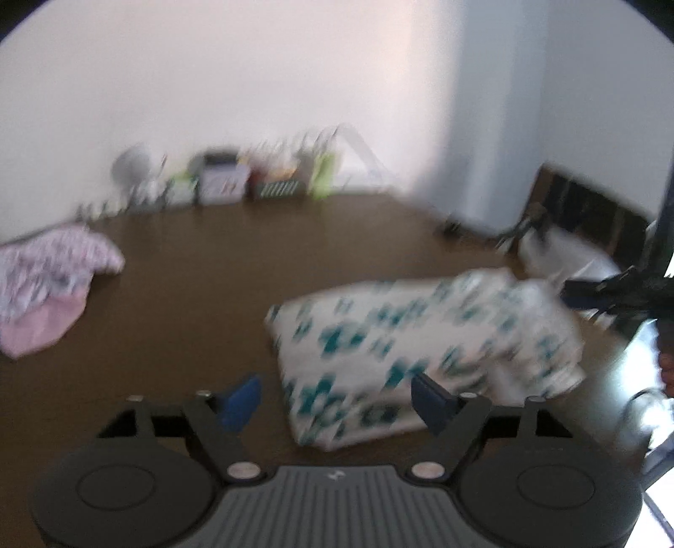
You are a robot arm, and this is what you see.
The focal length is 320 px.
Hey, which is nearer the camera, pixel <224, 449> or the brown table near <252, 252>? Pixel <224, 449>
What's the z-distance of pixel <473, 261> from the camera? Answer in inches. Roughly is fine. 17 in
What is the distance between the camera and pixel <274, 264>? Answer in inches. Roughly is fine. 14 in
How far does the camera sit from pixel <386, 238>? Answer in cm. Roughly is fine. 47 cm
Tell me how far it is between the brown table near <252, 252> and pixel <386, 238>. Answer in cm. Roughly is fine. 20 cm
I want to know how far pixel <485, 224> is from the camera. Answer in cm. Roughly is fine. 109 cm
